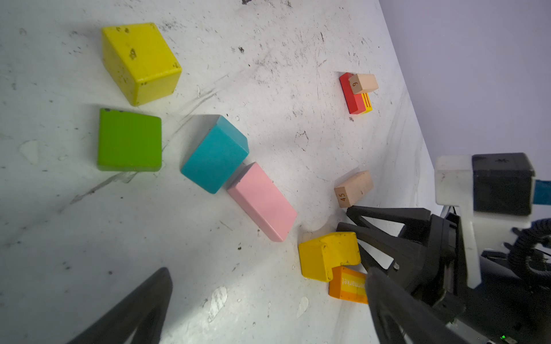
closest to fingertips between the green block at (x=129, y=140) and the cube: the green block
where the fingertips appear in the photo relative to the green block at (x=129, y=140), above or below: below
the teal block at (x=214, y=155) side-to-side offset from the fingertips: left 3.7cm
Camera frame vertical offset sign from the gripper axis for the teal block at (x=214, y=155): up
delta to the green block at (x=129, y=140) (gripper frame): left 7.8cm, up 5.2cm, forward 4.4cm
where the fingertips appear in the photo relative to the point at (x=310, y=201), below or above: below
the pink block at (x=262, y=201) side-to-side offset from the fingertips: left 0.5cm
